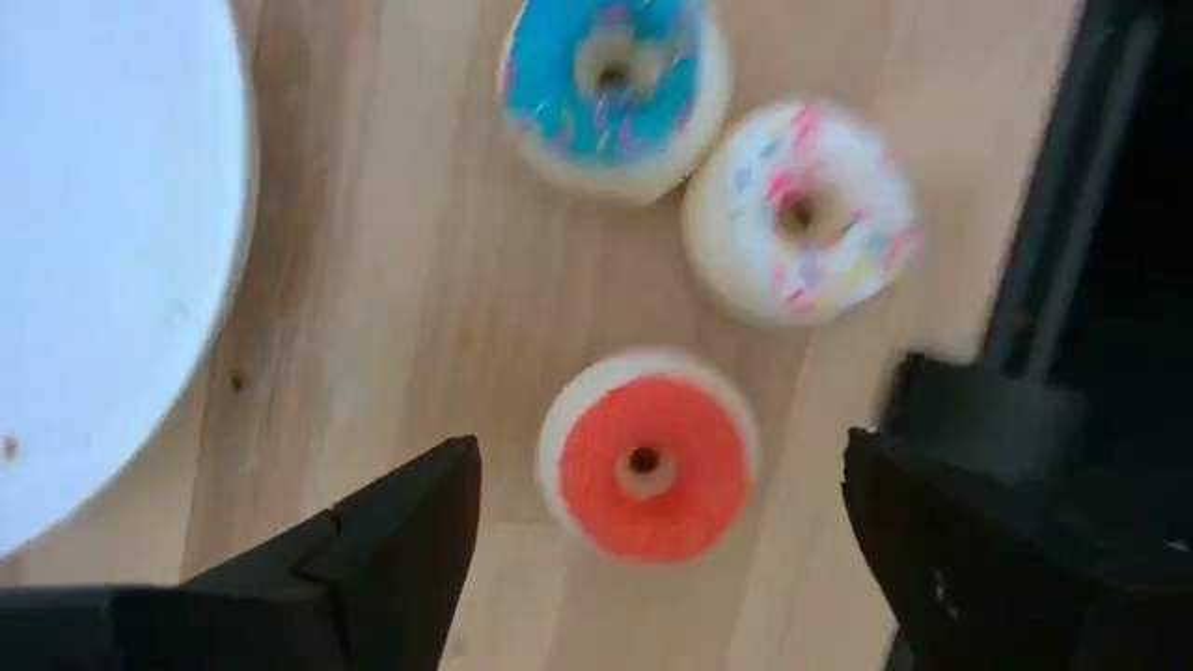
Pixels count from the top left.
Prompt: Counting the small blue donut @ [603, 129] and the whitish donut @ [802, 226], how many lie further left in the image than the whitish donut @ [802, 226]: one or none?
Response: One.

Prompt: The arm must reach the whitish donut @ [802, 226], starting from the small blue donut @ [603, 129]; which direction across the image is that, left or right?
Response: Right.

